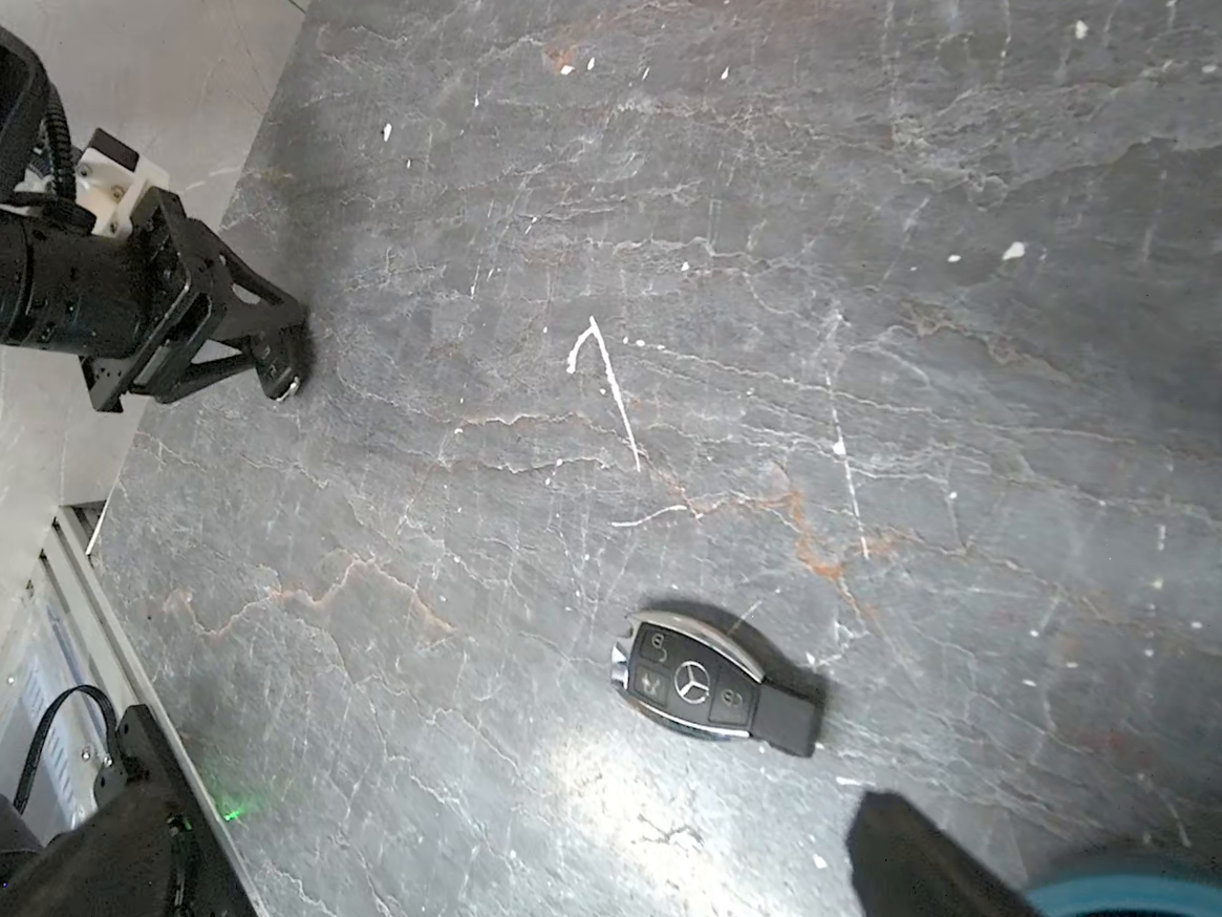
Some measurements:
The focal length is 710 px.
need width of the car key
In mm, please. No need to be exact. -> 34
